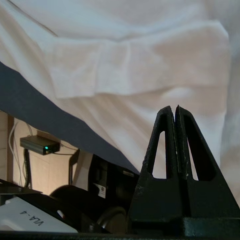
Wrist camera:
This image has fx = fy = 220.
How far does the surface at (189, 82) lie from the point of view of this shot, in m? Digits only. 0.177
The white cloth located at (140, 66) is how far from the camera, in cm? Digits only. 20.2
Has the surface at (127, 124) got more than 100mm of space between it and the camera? Yes
